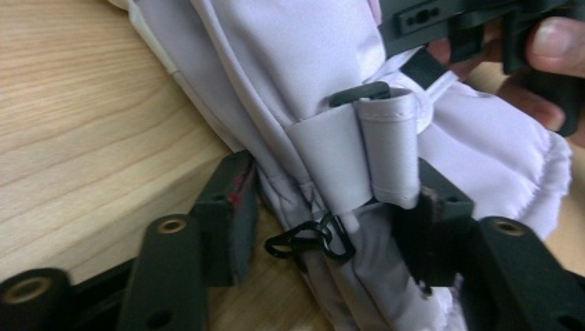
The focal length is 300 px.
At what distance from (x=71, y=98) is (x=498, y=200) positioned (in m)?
0.147

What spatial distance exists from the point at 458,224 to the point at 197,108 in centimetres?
9.1

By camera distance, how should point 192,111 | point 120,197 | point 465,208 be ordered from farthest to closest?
point 192,111 → point 120,197 → point 465,208

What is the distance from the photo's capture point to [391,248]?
3.27 inches

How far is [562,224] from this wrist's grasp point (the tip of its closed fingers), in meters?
0.192

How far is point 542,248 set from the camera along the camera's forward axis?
6.1 centimetres

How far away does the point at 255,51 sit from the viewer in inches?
2.97

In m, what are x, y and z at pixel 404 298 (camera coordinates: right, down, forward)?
(0.029, 0.035, 0.078)

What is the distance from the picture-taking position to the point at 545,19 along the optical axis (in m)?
0.118

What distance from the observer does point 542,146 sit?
11.5 cm

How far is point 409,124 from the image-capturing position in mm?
69

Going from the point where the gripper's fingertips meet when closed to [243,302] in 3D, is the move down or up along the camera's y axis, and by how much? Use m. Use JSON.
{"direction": "down", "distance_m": 0.036}

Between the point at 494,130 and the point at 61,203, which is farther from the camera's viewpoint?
the point at 494,130

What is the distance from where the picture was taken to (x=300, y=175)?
0.275 feet

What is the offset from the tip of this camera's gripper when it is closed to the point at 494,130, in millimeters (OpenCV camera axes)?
(68, -21, 1)

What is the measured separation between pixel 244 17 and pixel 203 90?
0.026 m

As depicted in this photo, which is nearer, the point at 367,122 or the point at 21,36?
the point at 367,122

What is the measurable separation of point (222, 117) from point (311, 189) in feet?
0.111

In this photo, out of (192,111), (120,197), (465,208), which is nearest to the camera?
(465,208)

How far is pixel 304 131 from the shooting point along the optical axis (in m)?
0.077

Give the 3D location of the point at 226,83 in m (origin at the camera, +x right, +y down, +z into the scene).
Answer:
(-0.019, -0.024, 0.085)

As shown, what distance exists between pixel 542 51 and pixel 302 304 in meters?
0.136

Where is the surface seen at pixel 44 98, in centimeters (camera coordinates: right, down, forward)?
(-7.7, -2.1, 9.3)

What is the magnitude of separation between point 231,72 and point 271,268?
2.52 inches

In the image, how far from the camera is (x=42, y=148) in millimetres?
87

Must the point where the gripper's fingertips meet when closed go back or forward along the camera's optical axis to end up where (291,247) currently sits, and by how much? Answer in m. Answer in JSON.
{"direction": "back", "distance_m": 0.025}

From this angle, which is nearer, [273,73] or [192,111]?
[273,73]
